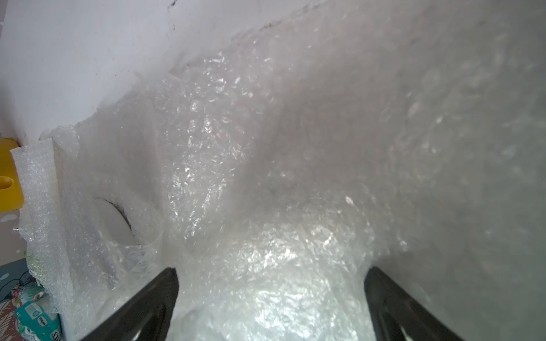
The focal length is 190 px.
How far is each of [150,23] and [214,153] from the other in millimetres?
123

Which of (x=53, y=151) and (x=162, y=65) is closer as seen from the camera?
(x=162, y=65)

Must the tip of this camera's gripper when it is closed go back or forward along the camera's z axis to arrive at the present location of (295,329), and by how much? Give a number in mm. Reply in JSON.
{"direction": "forward", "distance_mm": 25}

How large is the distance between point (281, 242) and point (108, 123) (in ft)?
0.742

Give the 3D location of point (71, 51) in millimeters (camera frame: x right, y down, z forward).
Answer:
(-254, -139, 243)

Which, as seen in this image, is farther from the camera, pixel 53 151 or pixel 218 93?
pixel 53 151

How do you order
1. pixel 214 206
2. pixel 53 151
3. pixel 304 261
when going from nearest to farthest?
pixel 304 261
pixel 214 206
pixel 53 151

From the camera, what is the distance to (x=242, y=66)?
4.68 inches

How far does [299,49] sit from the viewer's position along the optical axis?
0.332 feet

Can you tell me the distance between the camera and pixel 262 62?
0.368 feet

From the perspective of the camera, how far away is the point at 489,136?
0.232 ft

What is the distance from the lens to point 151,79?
0.166 meters

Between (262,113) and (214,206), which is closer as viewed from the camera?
(262,113)

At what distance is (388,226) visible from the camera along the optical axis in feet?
0.295

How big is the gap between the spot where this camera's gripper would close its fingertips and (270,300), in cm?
4.5

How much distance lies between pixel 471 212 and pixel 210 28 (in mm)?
168

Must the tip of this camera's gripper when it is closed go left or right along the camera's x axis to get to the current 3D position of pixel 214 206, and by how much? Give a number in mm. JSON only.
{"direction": "left", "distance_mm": 44}

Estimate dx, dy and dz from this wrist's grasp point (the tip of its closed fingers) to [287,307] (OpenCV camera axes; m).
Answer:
(0.010, 0.031, 0.026)

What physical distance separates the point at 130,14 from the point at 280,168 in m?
0.196

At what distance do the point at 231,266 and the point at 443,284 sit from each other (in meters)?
0.122

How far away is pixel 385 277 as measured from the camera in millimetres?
85

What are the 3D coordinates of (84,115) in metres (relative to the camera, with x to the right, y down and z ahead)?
(-0.236, -0.063, 0.241)

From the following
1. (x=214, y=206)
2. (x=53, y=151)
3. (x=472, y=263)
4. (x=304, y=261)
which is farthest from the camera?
(x=53, y=151)

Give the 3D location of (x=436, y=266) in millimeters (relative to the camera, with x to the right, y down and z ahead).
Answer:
(71, 39, 82)

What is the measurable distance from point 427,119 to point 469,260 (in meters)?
0.056

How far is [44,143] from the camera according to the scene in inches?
13.15

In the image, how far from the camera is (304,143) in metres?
0.105
